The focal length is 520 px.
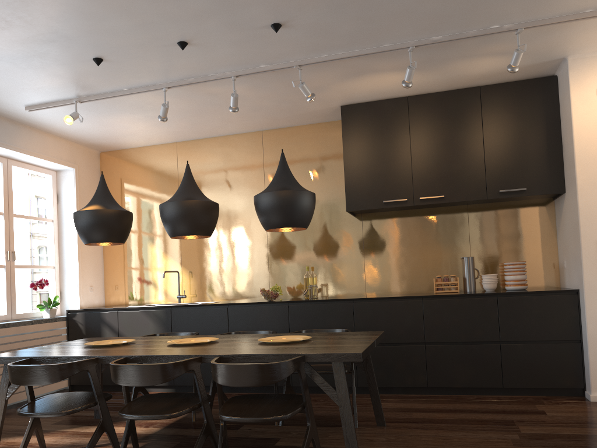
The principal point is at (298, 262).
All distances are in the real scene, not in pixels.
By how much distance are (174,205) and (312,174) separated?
2506mm

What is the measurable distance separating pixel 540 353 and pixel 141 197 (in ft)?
15.1

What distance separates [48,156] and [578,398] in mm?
5600

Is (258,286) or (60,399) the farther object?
(258,286)

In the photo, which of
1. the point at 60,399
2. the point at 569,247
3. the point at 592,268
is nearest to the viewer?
the point at 60,399

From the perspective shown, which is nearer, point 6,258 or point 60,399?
point 60,399

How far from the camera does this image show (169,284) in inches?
239

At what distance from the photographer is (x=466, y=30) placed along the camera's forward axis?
367cm

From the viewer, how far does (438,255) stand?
207 inches

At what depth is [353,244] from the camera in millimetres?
5504

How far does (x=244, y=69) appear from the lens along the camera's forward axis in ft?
13.6

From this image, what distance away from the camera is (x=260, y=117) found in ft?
17.6

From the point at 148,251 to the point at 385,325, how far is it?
10.0 ft

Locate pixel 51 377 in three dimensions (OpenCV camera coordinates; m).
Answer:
(-1.39, 0.64, 2.89)

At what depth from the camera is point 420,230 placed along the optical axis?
17.5 feet

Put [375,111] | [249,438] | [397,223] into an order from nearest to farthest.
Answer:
[249,438] < [375,111] < [397,223]

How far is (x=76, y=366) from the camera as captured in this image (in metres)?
2.97

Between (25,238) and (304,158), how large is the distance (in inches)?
736

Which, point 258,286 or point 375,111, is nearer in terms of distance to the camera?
point 375,111

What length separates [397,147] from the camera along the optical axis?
4931 millimetres

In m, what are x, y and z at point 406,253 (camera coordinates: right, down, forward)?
(1.12, -0.10, 5.35)

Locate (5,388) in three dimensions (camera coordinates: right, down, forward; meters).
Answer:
(-1.91, 0.82, 3.36)

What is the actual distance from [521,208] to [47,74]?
4.39 metres
